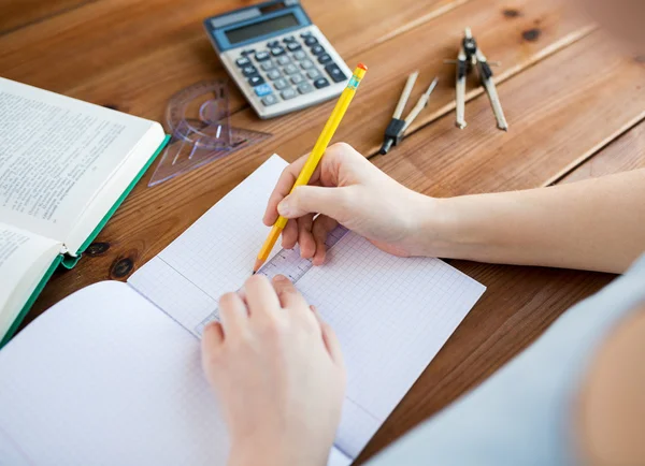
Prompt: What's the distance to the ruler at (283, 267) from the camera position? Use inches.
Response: It's about 22.9 inches away.

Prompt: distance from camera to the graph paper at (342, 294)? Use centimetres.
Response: It's 56.4 centimetres away.

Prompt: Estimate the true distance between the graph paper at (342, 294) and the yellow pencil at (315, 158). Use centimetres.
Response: Roughly 9.9 centimetres.

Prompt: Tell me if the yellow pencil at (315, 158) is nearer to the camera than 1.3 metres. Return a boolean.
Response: true

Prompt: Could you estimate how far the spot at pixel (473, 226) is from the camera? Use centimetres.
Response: Around 57.9 centimetres.

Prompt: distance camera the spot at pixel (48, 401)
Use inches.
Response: Around 20.0 inches.

